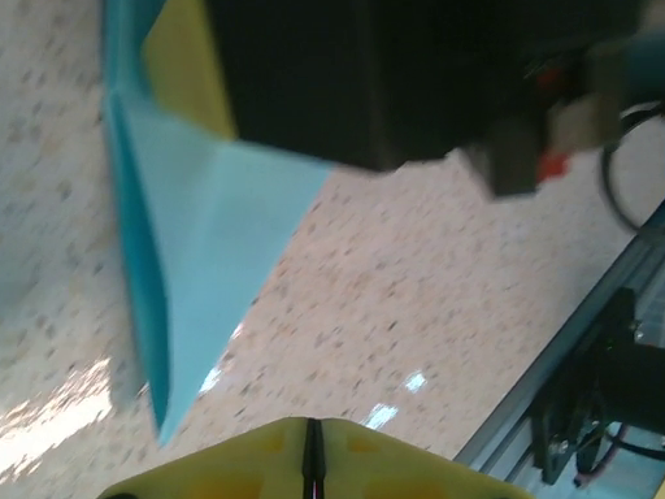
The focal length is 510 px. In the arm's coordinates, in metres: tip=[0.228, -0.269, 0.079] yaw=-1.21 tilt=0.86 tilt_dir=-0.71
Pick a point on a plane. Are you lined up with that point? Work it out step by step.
Plane: at (198, 230)
Going straight down, the gripper lands at: (144, 360)
Offset right in the image ≈ 0.019 m
Offset up in the image ≈ 0.036 m
Image right, in the arm's axes = (cos(yaw), sin(yaw)) = (cos(-1.21), sin(-1.21)) = (0.353, -0.936)
Image up, in the arm's axes = (-sin(yaw), cos(yaw)) = (0.936, 0.353)
Move = offset right × image right + offset up × image up = 0.019 × (0.353, -0.936) + 0.036 × (0.936, 0.353) = (0.040, -0.005) m
Goal = tip + move = (0.228, -0.269) + (0.040, -0.005) = (0.268, -0.274) m
Distance to move = √(0.040² + (-0.005)²) = 0.040 m
Lined up (within 0.02 m)? 0.040 ≥ 0.02, so no
